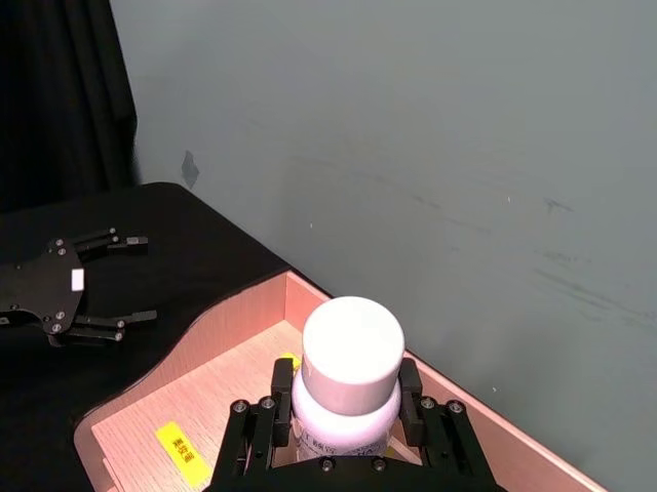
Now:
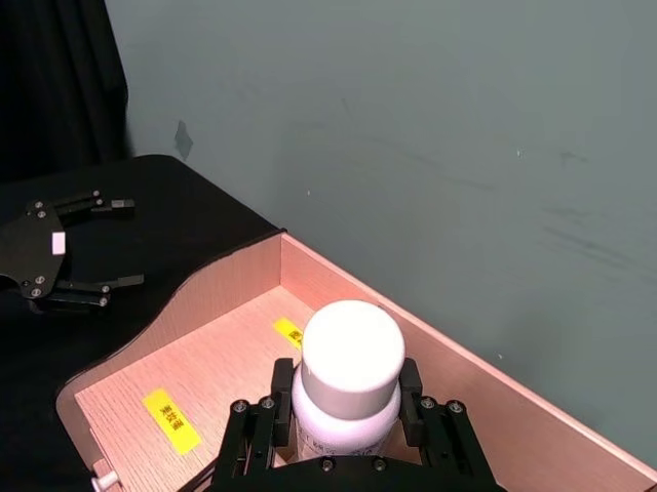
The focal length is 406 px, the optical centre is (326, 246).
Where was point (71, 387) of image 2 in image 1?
[88, 420]
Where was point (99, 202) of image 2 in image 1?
[115, 239]
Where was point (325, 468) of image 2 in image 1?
on the gripper
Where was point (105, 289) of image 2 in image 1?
[120, 324]
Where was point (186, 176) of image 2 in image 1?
[192, 205]
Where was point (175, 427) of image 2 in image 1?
[186, 460]
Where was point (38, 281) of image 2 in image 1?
[58, 316]
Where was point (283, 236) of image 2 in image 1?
[289, 274]
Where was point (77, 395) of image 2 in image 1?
[94, 427]
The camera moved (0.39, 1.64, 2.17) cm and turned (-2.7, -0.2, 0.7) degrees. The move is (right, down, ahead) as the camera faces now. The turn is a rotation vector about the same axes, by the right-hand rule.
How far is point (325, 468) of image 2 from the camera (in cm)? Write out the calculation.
In image 1: it moves with the camera, so can't triangulate
Depth by eye ≈ 10.3 cm
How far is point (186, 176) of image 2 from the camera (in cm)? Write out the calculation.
In image 1: (192, 205)
Lens distortion: small
Without the rotation = (192, 205) rotated by (2.7, 0.2, -0.7) degrees = (192, 187)
Shift in y = 187 - 176 = 11 px
Pixels from centre = 187 - 246 = -59 px
Depth = (focal length * move down - pixels from centre * move ahead) / shift = (406 * 1.64 - (-59) * 2.17) / 11 = (665.84 - (-128.03)) / 11 = 793.87 / 11 = 72.2 cm
